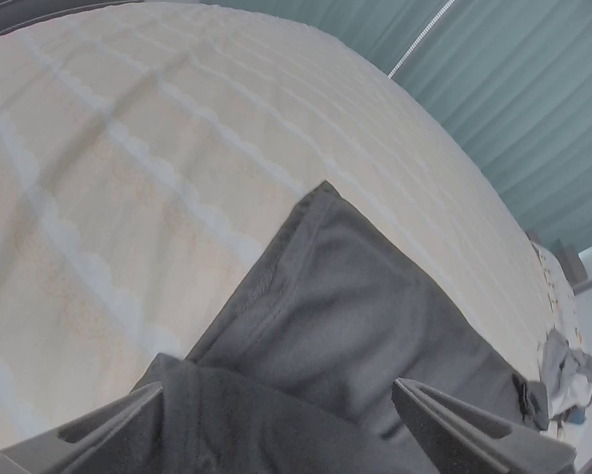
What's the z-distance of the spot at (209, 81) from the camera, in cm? 23.7 centimetres.
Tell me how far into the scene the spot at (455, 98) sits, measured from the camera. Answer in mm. 1110 millimetres.
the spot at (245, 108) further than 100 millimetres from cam Yes.
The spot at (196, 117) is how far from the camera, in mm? 193 millimetres.
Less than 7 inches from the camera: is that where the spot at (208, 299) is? Yes.
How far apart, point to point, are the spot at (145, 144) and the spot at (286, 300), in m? 0.155 metres.
